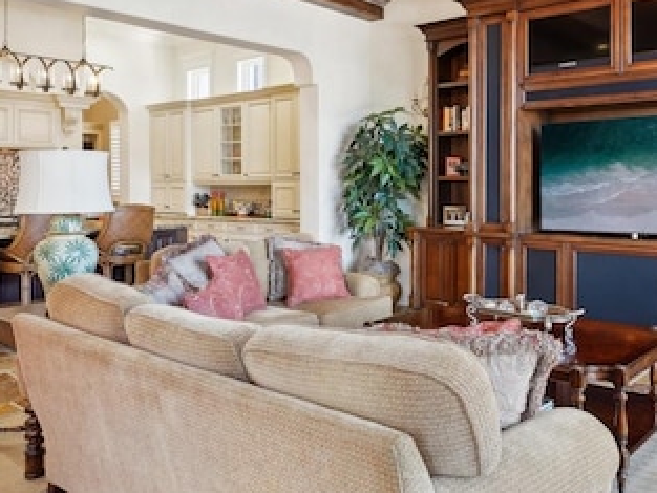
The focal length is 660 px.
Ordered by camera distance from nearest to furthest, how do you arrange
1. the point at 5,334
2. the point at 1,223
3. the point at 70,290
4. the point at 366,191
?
1. the point at 70,290
2. the point at 5,334
3. the point at 366,191
4. the point at 1,223

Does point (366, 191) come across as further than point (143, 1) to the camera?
Yes

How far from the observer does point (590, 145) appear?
16.3ft

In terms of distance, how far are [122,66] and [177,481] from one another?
353 inches

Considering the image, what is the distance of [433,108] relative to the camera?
592 centimetres

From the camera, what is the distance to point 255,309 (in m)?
4.27

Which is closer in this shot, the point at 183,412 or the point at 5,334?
the point at 183,412

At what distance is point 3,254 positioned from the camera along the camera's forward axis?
5.73 metres

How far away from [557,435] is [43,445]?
234 centimetres

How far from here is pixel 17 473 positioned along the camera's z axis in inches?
125

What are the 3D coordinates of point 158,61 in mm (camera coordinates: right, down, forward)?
(-2559, -2842, 10226)

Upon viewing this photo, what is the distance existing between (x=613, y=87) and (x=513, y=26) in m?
1.00

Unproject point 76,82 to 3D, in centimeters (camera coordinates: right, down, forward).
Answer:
(-307, -204, 840)

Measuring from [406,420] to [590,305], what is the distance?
3.88 metres

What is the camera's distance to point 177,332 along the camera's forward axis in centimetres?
202

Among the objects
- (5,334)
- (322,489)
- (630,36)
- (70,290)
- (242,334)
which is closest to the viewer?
(322,489)

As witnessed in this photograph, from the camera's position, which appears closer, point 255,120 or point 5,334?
point 5,334

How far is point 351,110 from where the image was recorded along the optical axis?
6803mm

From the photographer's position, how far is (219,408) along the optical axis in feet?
5.73

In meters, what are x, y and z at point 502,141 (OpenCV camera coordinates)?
(1.44, -0.87, 5.28)

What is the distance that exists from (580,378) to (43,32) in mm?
7738

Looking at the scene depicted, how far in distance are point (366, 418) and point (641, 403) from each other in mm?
2327

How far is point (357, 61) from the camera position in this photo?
6.84 metres
